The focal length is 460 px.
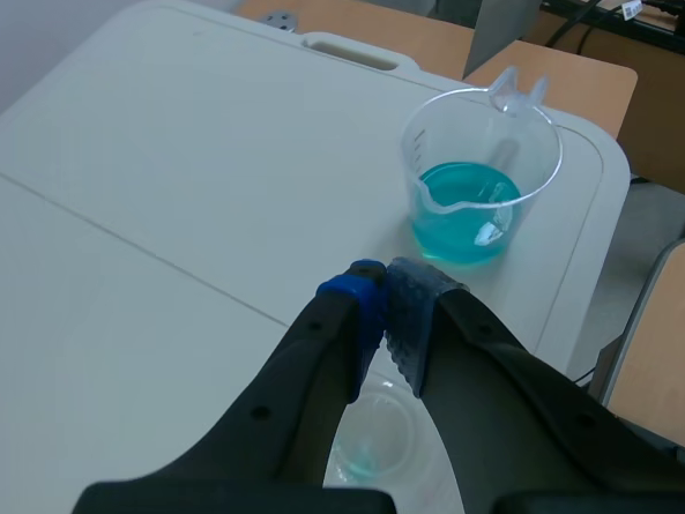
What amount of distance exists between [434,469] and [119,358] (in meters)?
0.23

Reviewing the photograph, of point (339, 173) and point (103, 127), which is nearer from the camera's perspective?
point (339, 173)

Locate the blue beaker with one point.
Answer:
(470, 200)

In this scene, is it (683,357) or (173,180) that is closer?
(173,180)

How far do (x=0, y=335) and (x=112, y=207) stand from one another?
0.13 meters

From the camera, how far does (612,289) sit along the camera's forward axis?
50.04 inches

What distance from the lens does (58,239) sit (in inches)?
14.88

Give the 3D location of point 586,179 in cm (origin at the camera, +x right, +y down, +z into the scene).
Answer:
(19.3, -6.1, 35.8)

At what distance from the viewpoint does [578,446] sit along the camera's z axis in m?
0.06

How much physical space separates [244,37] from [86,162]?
21.0 cm

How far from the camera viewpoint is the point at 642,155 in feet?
3.24

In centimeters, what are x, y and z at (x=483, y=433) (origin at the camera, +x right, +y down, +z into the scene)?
(2.6, 3.3, 8.3)

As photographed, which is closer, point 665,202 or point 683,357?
point 683,357

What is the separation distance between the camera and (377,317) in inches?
4.72

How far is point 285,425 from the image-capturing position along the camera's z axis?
0.219 ft

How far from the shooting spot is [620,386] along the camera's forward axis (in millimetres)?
473

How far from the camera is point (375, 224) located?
0.36m

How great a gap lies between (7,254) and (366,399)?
0.32 meters
